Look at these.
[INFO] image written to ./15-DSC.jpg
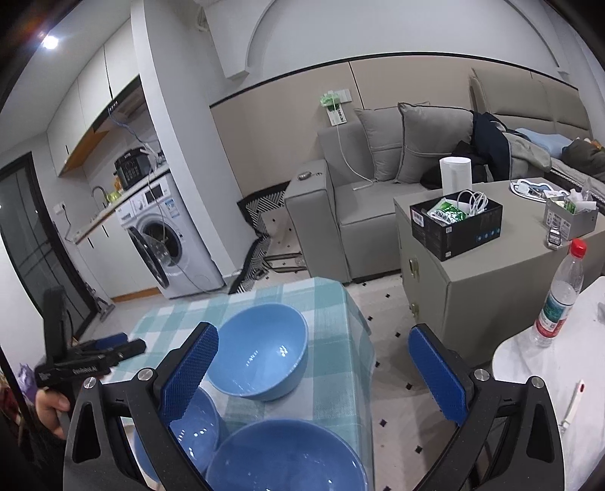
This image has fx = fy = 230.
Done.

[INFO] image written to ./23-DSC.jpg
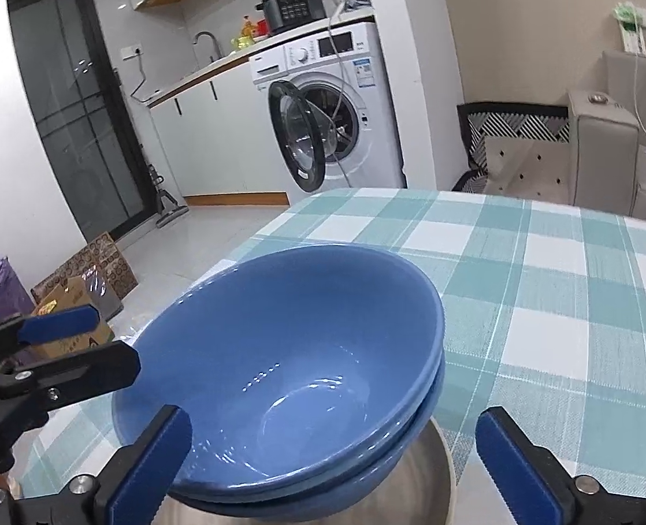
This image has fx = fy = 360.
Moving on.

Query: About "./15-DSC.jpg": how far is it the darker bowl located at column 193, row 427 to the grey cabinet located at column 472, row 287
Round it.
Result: approx. 53 cm
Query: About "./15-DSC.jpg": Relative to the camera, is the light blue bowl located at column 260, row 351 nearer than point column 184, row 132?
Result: yes
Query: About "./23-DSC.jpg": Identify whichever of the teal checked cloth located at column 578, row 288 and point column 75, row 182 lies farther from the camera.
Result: point column 75, row 182
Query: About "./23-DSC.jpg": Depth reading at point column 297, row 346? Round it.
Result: approx. 23 cm
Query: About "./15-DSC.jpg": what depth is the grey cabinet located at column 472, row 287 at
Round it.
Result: approx. 34 cm
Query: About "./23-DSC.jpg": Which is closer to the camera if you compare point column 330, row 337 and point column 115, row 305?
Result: point column 330, row 337
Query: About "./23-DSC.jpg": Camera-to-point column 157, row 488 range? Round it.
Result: approx. 7 cm
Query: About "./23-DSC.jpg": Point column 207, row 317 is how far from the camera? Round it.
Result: approx. 22 cm
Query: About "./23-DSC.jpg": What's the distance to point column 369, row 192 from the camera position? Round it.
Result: approx. 62 cm
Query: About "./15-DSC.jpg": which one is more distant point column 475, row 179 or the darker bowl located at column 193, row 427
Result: point column 475, row 179
